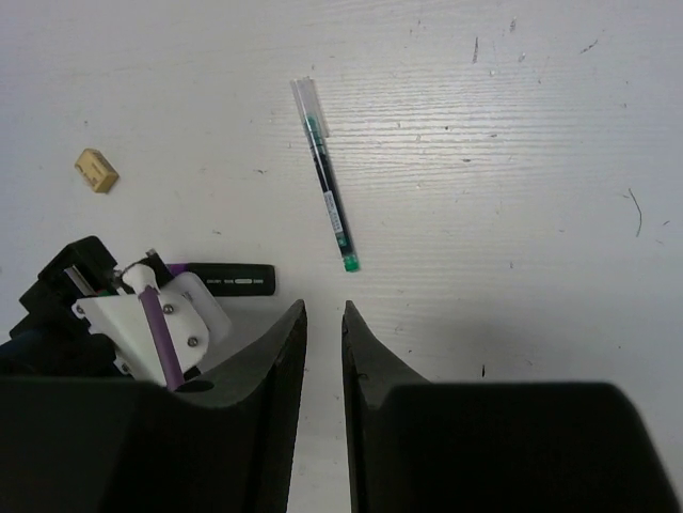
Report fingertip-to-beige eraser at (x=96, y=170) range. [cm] 30.4
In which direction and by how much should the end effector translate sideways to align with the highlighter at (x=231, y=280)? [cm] 8.0 to the left
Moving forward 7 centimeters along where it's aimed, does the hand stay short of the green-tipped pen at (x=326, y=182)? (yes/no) yes
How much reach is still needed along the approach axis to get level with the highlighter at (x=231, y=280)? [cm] 11.1
